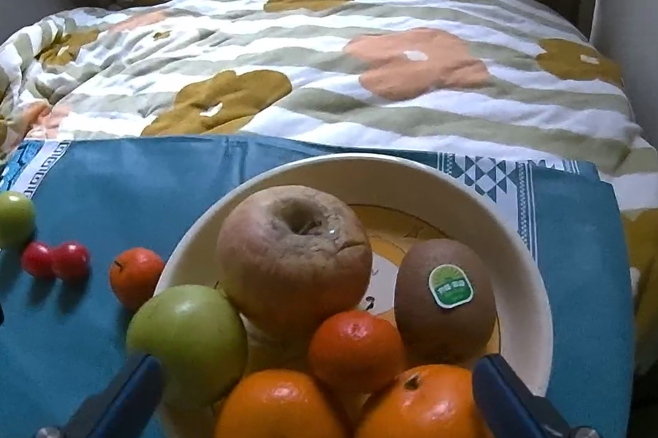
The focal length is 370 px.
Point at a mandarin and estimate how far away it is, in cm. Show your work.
Pixel: (355, 351)
Edges: (323, 322), (390, 384)
Size in pixels = √((390 - 323)² + (384 - 322)²) = 91 px
True size ≈ 3.5 cm
Depth = focal length × true size / size in pixels = 370 × 3.5 / 91 = 14.2 cm
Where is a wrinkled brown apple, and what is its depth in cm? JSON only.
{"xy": [294, 255], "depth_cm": 14.4}
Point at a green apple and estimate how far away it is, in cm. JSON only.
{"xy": [190, 344], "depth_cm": 13.3}
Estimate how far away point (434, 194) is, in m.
0.203
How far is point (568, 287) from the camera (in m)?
0.180
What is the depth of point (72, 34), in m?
0.965
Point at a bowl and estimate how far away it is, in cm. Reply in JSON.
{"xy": [524, 264], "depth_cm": 16.4}
